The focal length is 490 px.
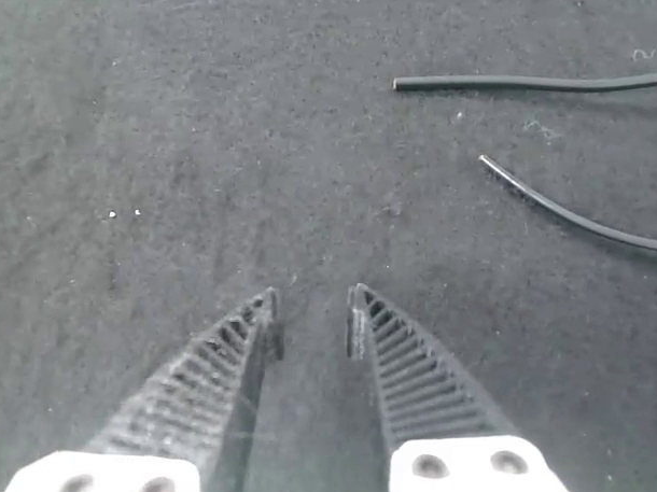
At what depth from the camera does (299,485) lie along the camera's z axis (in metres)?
0.142

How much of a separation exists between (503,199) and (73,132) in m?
0.148

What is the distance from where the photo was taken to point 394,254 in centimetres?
15.5

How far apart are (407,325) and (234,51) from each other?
11.9 centimetres

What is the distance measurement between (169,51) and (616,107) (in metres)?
0.154

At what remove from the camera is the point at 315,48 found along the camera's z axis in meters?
0.173

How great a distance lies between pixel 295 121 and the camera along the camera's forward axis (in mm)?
167

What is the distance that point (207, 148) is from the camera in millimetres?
167

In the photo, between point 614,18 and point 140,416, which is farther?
point 614,18

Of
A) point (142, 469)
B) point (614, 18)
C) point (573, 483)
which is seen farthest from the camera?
point (614, 18)

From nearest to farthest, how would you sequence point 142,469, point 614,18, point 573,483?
point 142,469
point 573,483
point 614,18

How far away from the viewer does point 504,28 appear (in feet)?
0.556

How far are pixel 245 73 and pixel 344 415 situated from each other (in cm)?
11.9

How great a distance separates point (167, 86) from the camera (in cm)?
17.4

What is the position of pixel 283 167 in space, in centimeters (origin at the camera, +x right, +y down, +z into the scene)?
(-1.5, -2.6, 16.4)

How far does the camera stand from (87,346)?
0.510 feet

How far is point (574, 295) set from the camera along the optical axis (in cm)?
14.8

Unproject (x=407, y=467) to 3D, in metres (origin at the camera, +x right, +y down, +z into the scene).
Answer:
(0.012, 0.034, 0.076)

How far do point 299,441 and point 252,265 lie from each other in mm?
55

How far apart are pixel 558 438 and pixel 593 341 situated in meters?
0.030

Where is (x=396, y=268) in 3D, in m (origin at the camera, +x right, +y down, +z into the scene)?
(0.022, 0.007, 0.154)

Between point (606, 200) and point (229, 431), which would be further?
point (606, 200)

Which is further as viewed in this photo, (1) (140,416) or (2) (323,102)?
(2) (323,102)
